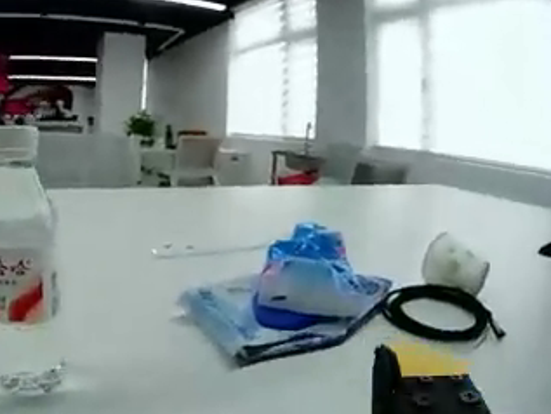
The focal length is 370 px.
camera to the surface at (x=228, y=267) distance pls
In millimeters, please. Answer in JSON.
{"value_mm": 498}
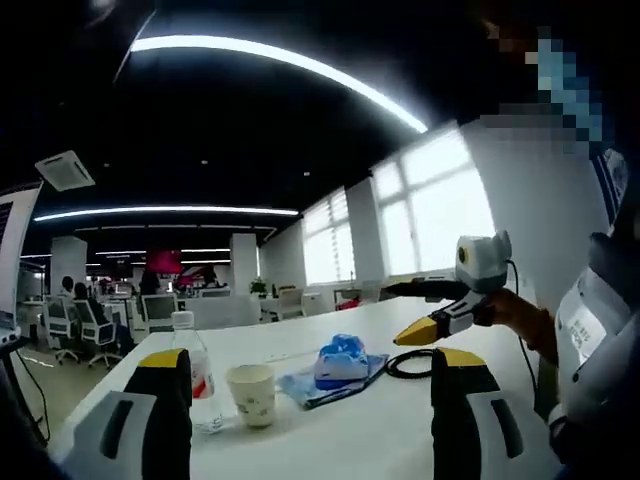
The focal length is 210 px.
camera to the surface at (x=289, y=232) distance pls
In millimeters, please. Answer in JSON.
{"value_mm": 5626}
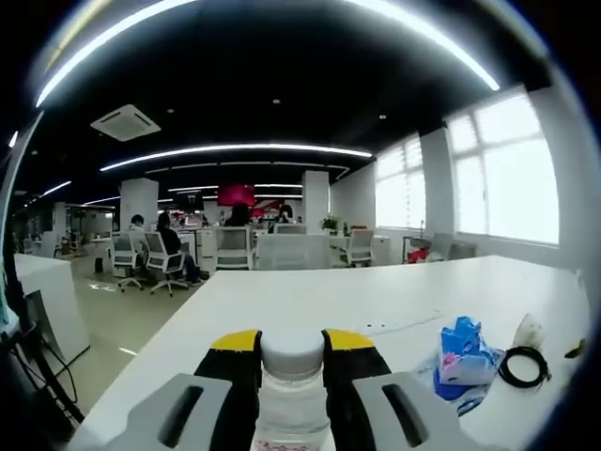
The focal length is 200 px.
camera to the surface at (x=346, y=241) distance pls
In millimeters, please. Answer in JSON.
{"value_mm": 3109}
